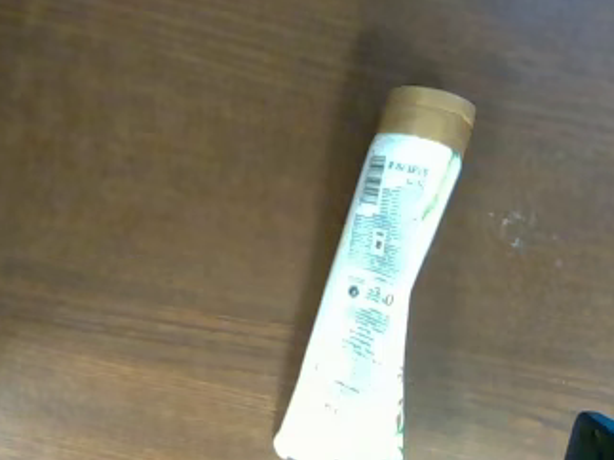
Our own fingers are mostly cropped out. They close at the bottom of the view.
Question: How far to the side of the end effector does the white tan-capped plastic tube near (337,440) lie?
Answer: 38 millimeters to the right

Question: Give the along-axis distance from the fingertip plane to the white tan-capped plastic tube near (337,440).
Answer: 174 millimeters

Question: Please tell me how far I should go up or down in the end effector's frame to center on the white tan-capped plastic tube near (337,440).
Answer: 169 millimeters down

